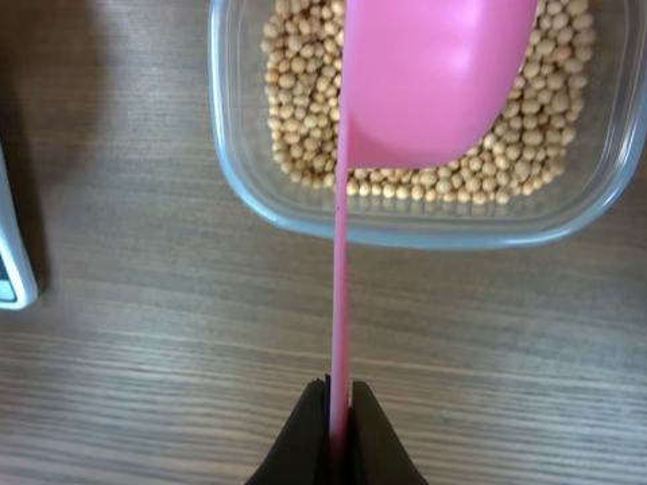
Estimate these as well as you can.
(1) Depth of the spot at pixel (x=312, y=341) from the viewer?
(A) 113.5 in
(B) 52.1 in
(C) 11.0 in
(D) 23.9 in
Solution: C
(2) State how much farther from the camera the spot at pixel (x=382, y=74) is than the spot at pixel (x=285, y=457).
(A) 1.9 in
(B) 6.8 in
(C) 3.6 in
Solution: A
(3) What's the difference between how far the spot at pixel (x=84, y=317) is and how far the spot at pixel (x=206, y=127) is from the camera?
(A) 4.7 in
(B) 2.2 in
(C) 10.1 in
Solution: B
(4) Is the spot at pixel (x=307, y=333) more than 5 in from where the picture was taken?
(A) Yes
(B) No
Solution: A
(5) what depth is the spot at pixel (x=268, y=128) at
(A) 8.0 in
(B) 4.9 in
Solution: A
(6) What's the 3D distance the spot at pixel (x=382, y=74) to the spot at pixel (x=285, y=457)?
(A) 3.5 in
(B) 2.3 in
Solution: A
